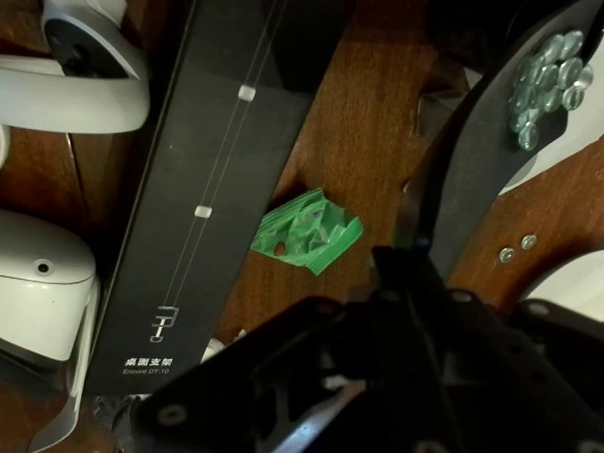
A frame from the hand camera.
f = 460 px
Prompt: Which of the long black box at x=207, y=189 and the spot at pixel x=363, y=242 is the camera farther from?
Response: the spot at pixel x=363, y=242

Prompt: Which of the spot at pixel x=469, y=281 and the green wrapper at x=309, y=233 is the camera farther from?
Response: the spot at pixel x=469, y=281

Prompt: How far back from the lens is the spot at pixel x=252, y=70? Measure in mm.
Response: 274 mm

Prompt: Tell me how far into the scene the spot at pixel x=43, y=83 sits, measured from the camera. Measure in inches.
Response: 8.7 in

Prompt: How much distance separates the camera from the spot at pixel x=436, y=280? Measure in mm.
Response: 139 mm

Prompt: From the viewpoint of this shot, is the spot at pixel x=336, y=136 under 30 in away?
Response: yes

